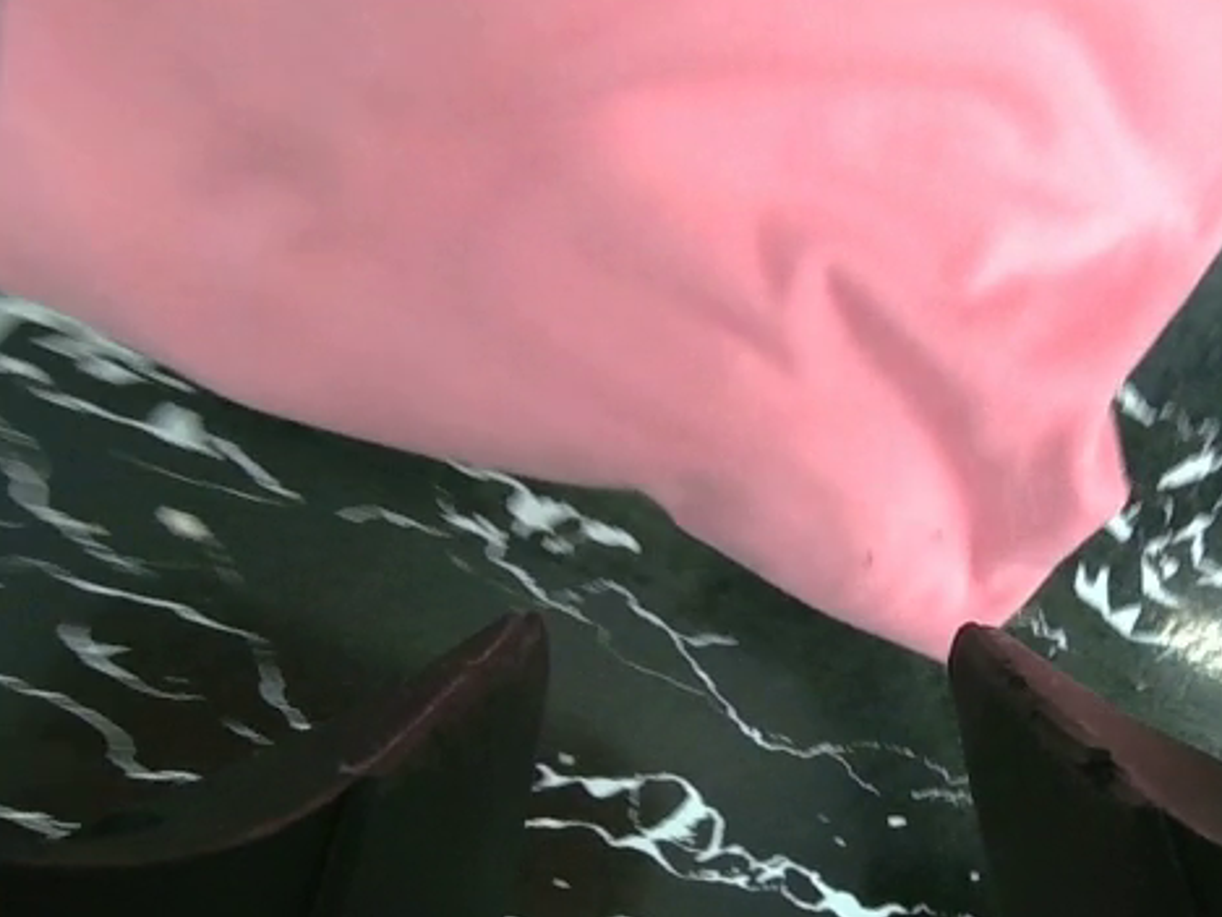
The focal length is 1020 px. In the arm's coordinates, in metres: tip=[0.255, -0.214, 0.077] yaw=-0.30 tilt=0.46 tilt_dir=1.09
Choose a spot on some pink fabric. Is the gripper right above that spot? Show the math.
Pink fabric: at (779, 205)
Where the gripper would land: (738, 564)
Offset right in the image ≈ 0.006 m
Offset up in the image ≈ 0.059 m
Image right, in the arm's axes = (cos(yaw), sin(yaw)) = (cos(-0.30), sin(-0.30)) = (0.955, -0.296)
Image up, in the arm's axes = (-sin(yaw), cos(yaw)) = (0.296, 0.955)
Move = offset right × image right + offset up × image up = 0.006 × (0.955, -0.296) + 0.059 × (0.296, 0.955) = (0.023, 0.055) m
New position = tip + move = (0.255, -0.214) + (0.023, 0.055) = (0.278, -0.159) m
Length of the move = √(0.023² + 0.055²) = 0.060 m
Lined up (within 0.02 m)? 0.060 ≥ 0.02, so no
